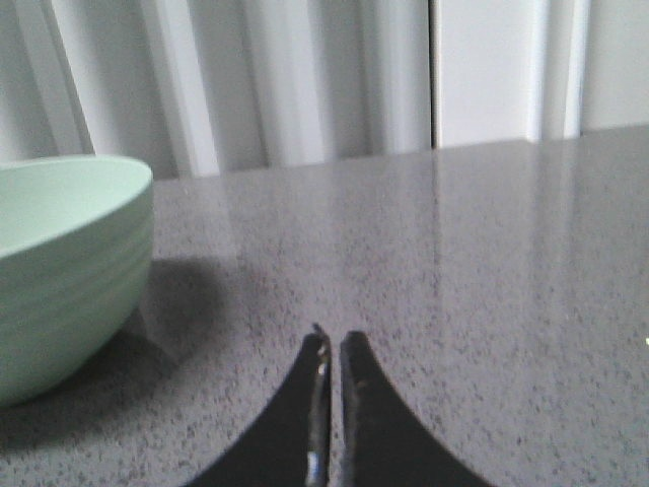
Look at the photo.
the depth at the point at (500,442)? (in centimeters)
20.7 cm.
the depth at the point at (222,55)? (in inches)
23.9 in.
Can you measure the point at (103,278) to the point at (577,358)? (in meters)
0.235 m.
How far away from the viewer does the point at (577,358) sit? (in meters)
0.250 m.
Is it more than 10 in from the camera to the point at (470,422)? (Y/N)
N.
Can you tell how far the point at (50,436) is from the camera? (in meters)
0.237 m.
